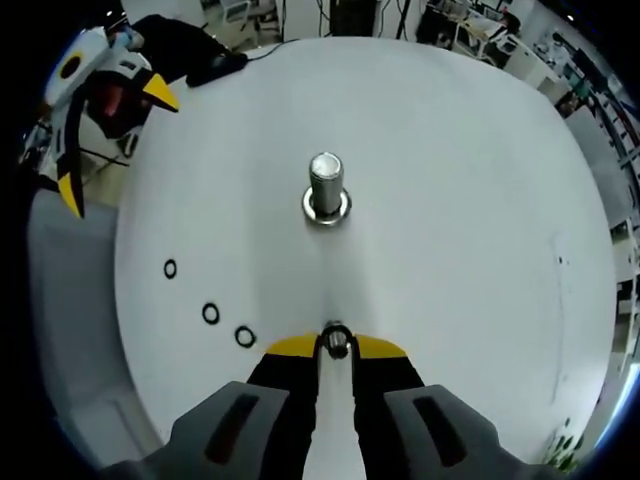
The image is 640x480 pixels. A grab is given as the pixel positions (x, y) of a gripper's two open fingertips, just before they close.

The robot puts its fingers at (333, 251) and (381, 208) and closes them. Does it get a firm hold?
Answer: No

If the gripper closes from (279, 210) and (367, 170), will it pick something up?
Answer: Yes

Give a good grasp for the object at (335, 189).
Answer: [[300, 192], [353, 192]]

